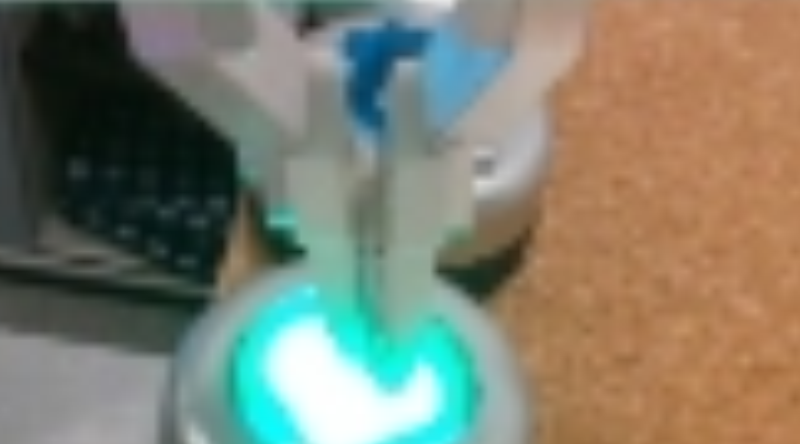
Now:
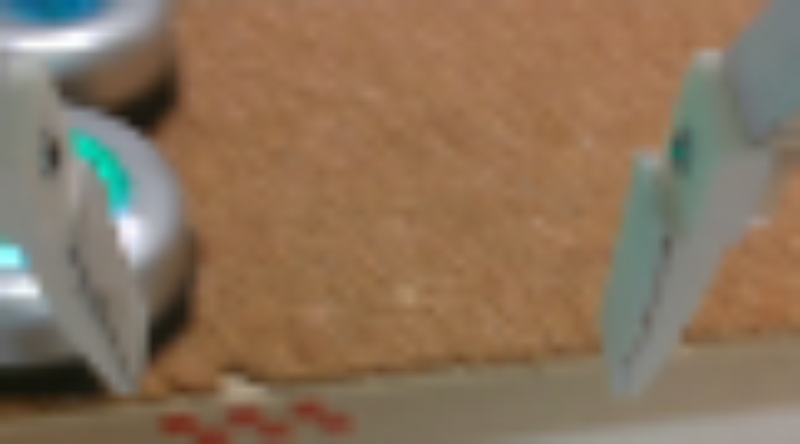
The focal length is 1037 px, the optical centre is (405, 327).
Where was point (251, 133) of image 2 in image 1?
[597, 323]
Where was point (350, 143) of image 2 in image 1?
[713, 364]
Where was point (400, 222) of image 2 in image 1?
out of view
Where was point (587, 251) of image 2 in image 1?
out of view
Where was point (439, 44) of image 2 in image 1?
out of view
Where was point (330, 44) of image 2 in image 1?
[703, 226]
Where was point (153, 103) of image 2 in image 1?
[498, 270]
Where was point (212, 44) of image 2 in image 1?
[566, 197]
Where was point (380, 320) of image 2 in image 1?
out of view
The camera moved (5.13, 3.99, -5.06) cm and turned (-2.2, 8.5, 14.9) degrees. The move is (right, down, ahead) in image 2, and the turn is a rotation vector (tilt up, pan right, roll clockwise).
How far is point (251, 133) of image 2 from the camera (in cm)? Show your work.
In image 1: (597, 323)
Lens distortion: small
Without the rotation = (597, 323) rotated by (2.2, -8.5, -14.9) degrees = (430, 255)
Shift in x = 430 - 251 = 179 px
Pixels from centre = 430 - 405 = 25 px
Depth = (focal length * move right - pixels from centre * move ahead) / shift = (1037 * 5.13 - 25 * (-5.06)) / 179 = (5319.81 - (-126.5)) / 179 = 5446.31 / 179 = 30.4 cm
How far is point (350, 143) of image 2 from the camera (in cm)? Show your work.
In image 1: (713, 364)
Lens distortion: small
Without the rotation = (713, 364) rotated by (2.2, -8.5, -14.9) degrees = (547, 266)
Shift in x = 547 - 350 = 197 px
Pixels from centre = 547 - 405 = 142 px
Depth = (focal length * move right - pixels from centre * move ahead) / shift = (1037 * 5.13 - 142 * (-5.06)) / 197 = (5319.81 - (-718.52)) / 197 = 6038.33 / 197 = 30.7 cm
